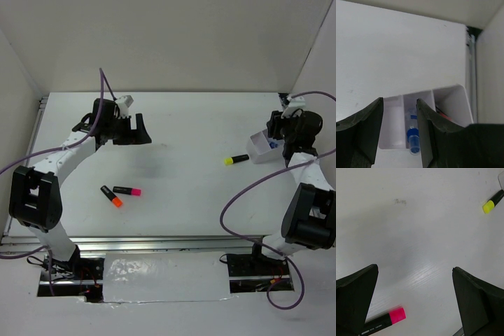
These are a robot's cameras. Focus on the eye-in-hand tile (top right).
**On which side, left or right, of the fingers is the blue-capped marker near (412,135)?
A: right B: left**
A

